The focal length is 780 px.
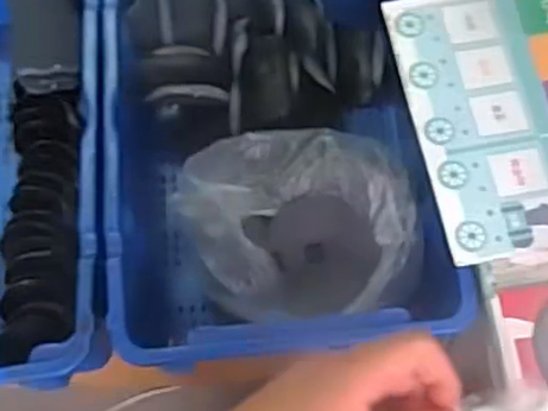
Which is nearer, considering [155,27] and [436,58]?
[436,58]

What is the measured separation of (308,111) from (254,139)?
0.15m

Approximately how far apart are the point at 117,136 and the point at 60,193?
0.11 m

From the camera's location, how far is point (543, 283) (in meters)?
0.91

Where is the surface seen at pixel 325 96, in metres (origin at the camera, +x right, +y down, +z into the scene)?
(0.080, -0.165, 1.210)

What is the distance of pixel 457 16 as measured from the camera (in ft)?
3.56

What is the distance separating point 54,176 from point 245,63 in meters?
0.34

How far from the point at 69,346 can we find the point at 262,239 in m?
0.29

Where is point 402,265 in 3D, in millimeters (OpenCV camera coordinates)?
(175, 82, 1053)

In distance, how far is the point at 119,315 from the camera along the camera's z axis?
0.94 metres

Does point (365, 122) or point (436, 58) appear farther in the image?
point (365, 122)

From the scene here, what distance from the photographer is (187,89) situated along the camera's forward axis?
1142mm

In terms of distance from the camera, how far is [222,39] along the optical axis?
46.85 inches

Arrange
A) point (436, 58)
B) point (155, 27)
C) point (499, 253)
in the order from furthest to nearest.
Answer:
point (155, 27)
point (436, 58)
point (499, 253)

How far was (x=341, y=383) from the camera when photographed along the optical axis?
0.36 meters

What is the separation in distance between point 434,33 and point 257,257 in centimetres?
39.4

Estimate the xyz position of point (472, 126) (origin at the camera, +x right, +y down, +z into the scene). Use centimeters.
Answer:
(25.8, -10.2, 100.7)

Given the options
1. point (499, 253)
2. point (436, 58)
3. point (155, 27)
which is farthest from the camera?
point (155, 27)

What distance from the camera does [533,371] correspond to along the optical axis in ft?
2.85

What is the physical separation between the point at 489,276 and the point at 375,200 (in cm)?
18.9

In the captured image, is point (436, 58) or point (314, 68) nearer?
point (436, 58)

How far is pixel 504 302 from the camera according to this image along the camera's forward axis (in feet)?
2.98

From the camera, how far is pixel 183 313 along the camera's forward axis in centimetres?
111.6
